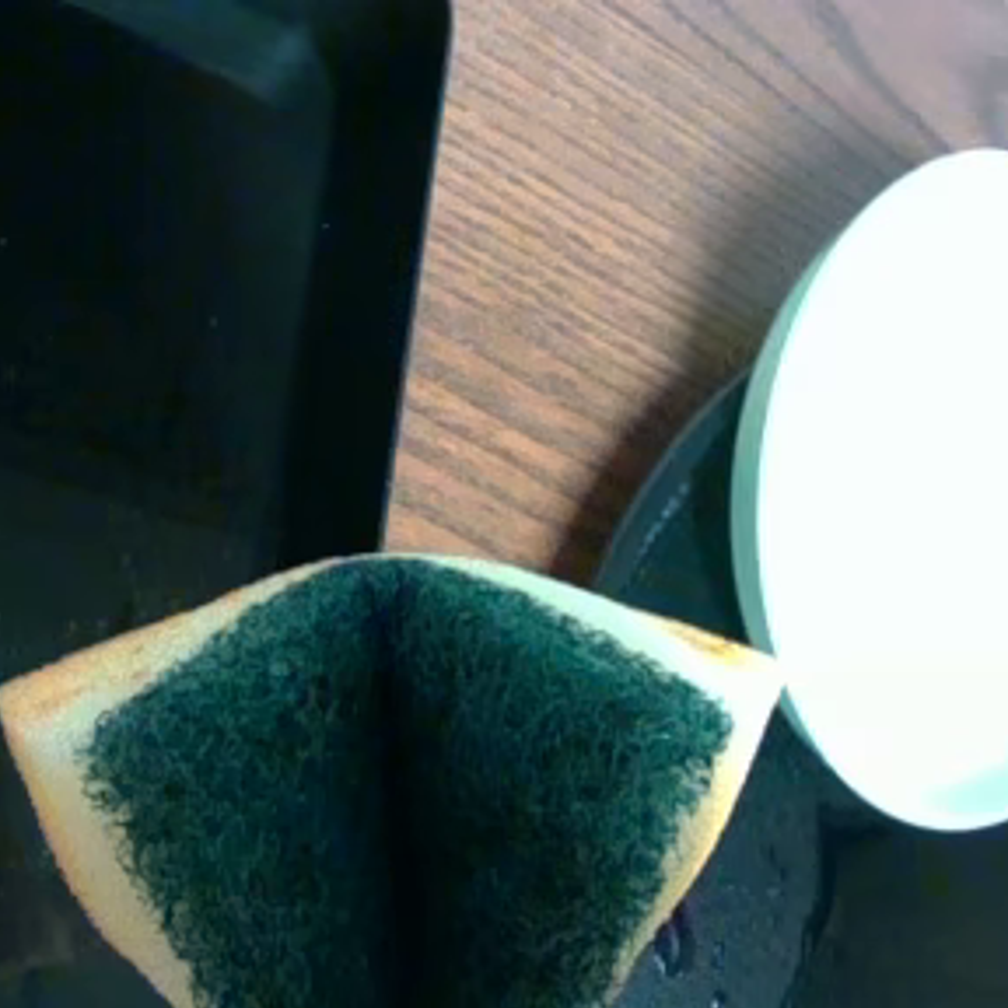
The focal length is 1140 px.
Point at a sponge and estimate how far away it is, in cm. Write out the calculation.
Pixel: (383, 775)
Edges: (163, 989), (566, 586)
Span in pixels = sqrt((566 - 163)**2 + (989 - 586)**2) = 570 px
True span ~ 4.0 cm
Distance from the camera = focal length * true span / span in pixels = 1140 * 4.0 / 570 = 8.0 cm
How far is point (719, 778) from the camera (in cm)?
7.6
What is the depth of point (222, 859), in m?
0.074
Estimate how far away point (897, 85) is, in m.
0.377
